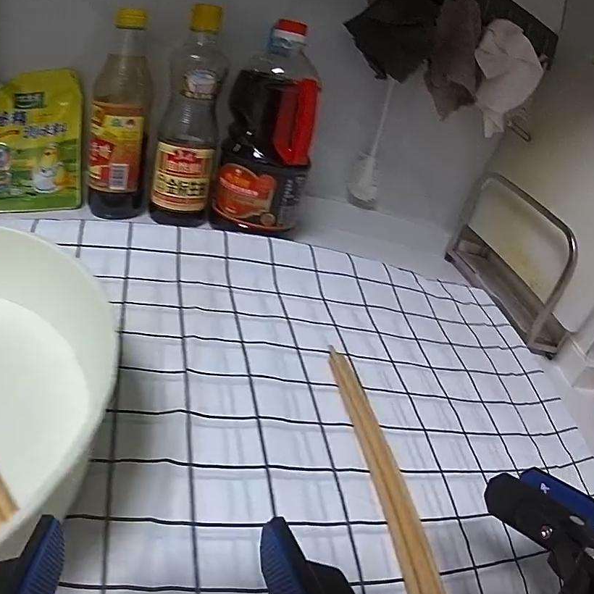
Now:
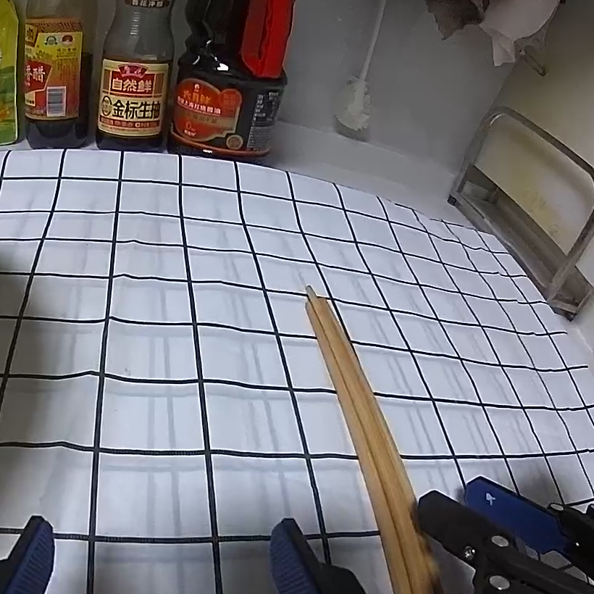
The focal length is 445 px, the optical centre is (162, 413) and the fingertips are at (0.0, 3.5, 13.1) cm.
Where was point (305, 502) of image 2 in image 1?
[334, 502]
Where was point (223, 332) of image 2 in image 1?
[270, 382]
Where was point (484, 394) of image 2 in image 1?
[467, 425]
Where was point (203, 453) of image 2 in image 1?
[263, 467]
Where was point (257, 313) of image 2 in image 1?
[293, 367]
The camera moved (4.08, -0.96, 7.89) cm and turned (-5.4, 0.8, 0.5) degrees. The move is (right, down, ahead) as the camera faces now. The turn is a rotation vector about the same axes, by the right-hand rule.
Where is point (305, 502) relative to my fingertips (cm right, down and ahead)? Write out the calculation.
Same point in image 1: (334, 502)
Lens distortion: significant, but it mostly cancels in the depth
With the camera's turn undone = (334, 502) rotated by (5.4, -0.8, -0.5) degrees = (325, 457)
Parallax in y = 457 - 502 = -45 px
Pixels from centre = 457 - 413 = 44 px
Depth = (focal length * move down - pixels from centre * move ahead) / parallax = (445 * (-0.96) - 44 * 7.89) / (-45) = (-427.2 - 347.16) / (-45) = -774.36 / (-45) = 17.2 cm
Right of the camera: about 5.8 cm
Down from the camera: about 3.6 cm
Offset = (right, down, depth) - fingertips = (5.8, 3.6, 17.2) - (0.0, 3.5, 13.1) = (5.8, 0.1, 4.1) cm
If I closed now, would that point be between the fingertips? no
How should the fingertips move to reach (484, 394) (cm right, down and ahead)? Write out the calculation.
Same point in image 1: (467, 425)
Lens distortion: too large to triangulate
Depth by eye: about 23.9 cm
Right of the camera: about 21.3 cm
Down from the camera: about -1.3 cm
Offset = (right, down, depth) - fingertips = (21.3, -1.3, 23.9) - (0.0, 3.5, 13.1) = (21.3, -4.8, 10.8) cm
If I closed now, would that point be between the fingertips? no
